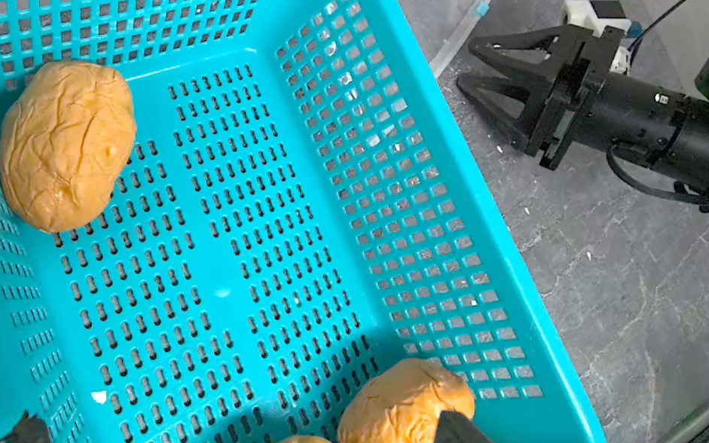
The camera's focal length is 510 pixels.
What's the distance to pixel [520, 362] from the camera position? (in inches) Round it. approximately 13 inches
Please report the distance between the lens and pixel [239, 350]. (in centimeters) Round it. approximately 31 centimeters
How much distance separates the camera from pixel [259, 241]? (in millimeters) approximately 337 millimeters
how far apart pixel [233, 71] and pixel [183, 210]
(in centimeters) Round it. approximately 11 centimeters
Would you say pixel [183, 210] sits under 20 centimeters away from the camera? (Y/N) N
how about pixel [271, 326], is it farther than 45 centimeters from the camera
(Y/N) N
